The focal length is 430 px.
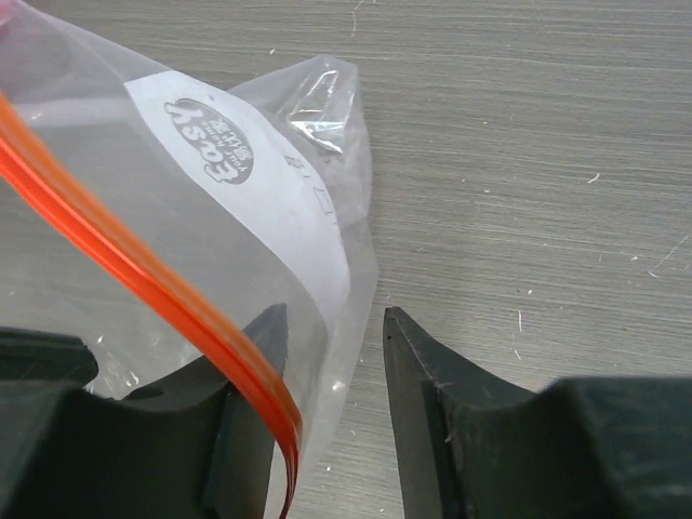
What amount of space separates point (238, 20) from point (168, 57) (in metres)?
0.081

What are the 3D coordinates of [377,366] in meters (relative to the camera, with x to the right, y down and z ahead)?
(0.030, 0.081, 0.340)

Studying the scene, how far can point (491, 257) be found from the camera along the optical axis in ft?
1.143

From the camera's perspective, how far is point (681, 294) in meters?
0.326

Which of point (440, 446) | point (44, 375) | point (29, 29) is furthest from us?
point (29, 29)

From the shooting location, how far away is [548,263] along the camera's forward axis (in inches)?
13.47

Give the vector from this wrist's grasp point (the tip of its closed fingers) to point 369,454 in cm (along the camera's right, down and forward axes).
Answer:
(2.5, 12.9, 17.7)

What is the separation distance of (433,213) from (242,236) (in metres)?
0.165

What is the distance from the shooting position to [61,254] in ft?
1.287

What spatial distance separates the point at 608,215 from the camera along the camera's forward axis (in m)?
0.345

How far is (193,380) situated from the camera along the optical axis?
0.284ft

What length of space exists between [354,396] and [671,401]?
1.046 feet

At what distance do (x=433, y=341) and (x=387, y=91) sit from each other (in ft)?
1.104

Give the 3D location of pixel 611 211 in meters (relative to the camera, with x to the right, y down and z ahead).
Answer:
(0.223, -0.044, 0.345)

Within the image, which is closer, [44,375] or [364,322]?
[44,375]

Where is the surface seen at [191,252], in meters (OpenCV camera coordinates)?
(-0.131, -0.011, 0.374)

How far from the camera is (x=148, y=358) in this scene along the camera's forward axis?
0.362m

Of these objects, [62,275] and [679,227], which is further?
[62,275]

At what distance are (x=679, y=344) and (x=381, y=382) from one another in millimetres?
228

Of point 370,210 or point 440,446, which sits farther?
point 370,210

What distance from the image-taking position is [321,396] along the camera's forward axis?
0.340 metres

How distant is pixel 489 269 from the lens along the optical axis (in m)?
0.346

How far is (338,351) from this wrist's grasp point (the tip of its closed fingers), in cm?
20.3

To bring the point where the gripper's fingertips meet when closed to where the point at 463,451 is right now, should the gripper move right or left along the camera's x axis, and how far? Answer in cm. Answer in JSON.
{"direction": "right", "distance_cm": 1.9}

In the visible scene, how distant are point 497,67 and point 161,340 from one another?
0.385 metres

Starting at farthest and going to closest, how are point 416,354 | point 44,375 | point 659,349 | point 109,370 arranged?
point 109,370, point 659,349, point 44,375, point 416,354

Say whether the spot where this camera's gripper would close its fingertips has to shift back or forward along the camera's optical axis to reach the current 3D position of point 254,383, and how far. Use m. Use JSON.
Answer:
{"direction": "back", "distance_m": 0.055}
